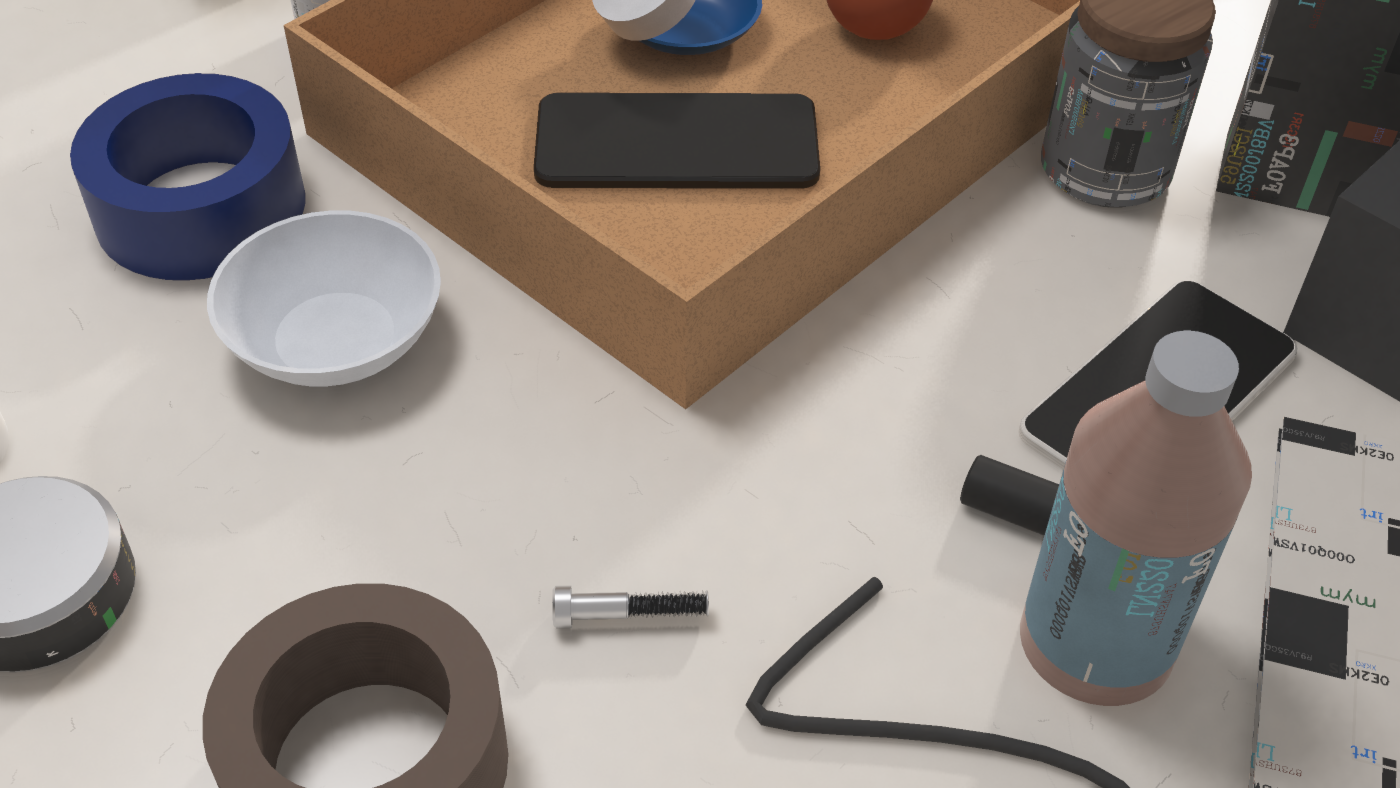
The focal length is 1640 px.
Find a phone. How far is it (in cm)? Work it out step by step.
Pixel: (676, 140)
Edges: (536, 141), (817, 141)
Span in the image = 817 - 536 = 281 px
True span ≈ 15.8 cm
Depth = focal length × true span / span in the image = 1640 × 15.8 / 281 = 92.2 cm
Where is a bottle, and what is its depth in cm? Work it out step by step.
Pixel: (1138, 527)
Edges: (1060, 482), (1223, 550)
Span in the image = √((1223 - 1060)² + (550 - 482)²) = 177 px
True span ≈ 6.5 cm
Depth = focal length × true span / span in the image = 1640 × 6.5 / 177 = 60.2 cm
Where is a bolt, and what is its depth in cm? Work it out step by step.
Pixel: (621, 605)
Edges: (552, 607), (708, 595)
Span in the image = √((708 - 552)² + (607 - 595)²) = 156 px
True span ≈ 6.8 cm
Depth = focal length × true span / span in the image = 1640 × 6.8 / 156 = 71.5 cm
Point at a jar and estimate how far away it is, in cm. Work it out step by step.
Pixel: (1126, 97)
Edges: (1056, 81), (1192, 111)
Span in the image = √((1192 - 1056)² + (111 - 81)²) = 139 px
True span ≈ 7.2 cm
Depth = focal length × true span / span in the image = 1640 × 7.2 / 139 = 84.9 cm
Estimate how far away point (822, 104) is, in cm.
95.7
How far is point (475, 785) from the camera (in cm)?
62.8
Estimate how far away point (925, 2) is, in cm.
96.6
